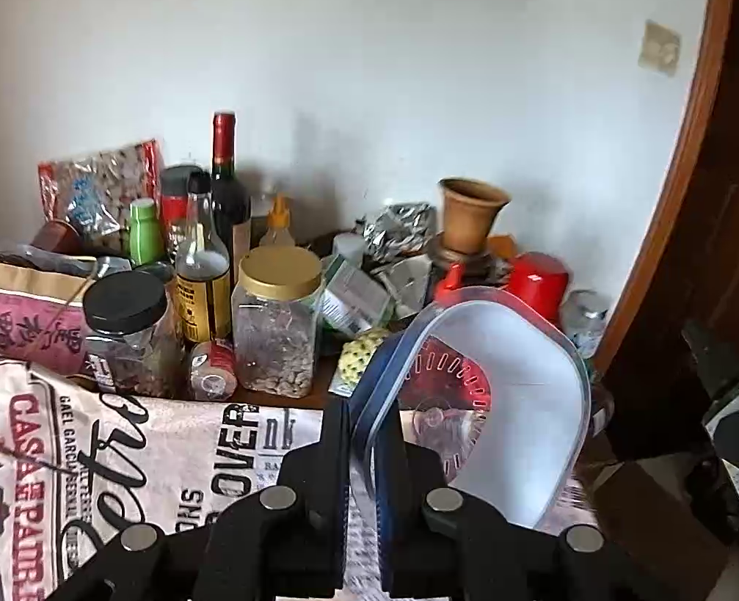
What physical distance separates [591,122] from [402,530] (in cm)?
74.0

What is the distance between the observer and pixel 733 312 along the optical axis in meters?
1.19

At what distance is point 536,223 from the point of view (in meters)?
0.73

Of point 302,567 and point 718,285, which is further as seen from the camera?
point 718,285

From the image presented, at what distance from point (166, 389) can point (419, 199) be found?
0.46 metres

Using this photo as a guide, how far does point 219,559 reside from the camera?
0.06 m

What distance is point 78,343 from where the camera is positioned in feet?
1.49

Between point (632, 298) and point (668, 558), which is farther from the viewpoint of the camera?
point (632, 298)

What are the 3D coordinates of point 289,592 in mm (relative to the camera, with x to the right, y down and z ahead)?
(-14, 53, 69)

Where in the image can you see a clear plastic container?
[515, 406]

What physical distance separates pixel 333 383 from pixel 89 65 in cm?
57.0

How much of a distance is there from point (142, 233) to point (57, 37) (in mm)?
347

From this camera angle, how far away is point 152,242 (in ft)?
1.81

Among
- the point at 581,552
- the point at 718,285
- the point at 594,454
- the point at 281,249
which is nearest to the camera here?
the point at 581,552

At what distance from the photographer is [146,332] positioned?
0.40m

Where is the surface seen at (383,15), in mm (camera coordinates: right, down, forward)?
(20, -385, 527)

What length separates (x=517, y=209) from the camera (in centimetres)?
71.5

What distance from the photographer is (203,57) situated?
1.737 ft
